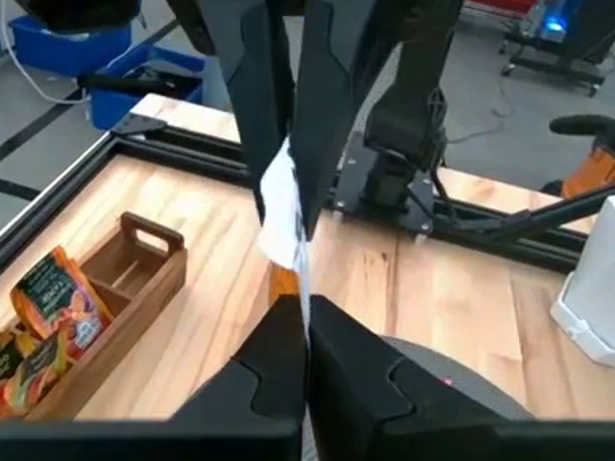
So how far away from us is the point at (590, 165) in this picture? Reply in plain English.

About 214.1 cm from the camera.

How much more depth does the point at (452, 191) have than the point at (172, 439)? Reply in plain English.

Something like 73.5 cm.

The point at (404, 88) is how far from the point at (452, 191)? Reply in plain English.

approx 25.4 cm

